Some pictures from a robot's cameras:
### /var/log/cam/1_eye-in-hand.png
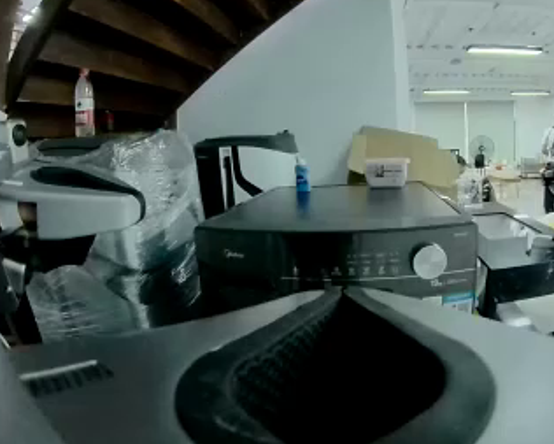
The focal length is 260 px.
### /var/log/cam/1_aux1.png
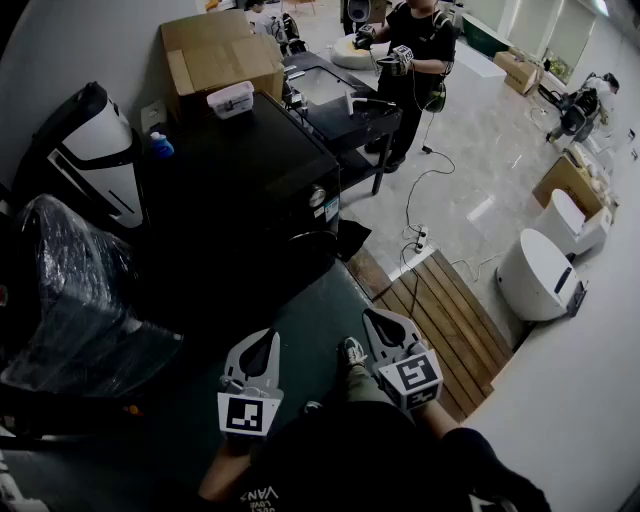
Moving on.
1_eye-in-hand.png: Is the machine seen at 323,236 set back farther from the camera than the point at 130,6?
no

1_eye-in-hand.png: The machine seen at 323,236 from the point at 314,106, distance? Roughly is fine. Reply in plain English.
The segment joining the machine seen at 323,236 and the point at 314,106 has a length of 1.51 m.

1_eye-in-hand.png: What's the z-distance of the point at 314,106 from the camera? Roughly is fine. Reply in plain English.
The distance between the lens and the point at 314,106 is 1.73 m.

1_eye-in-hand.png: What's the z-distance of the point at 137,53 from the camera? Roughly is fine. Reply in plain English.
The point at 137,53 sits 1.36 m from the camera.

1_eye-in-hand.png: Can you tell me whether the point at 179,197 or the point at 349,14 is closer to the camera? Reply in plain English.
In the comparison between the point at 179,197 and the point at 349,14, the closer to the camera is the point at 179,197.

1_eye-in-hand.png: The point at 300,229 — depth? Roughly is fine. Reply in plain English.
From the lens, the point at 300,229 is about 0.52 m away.

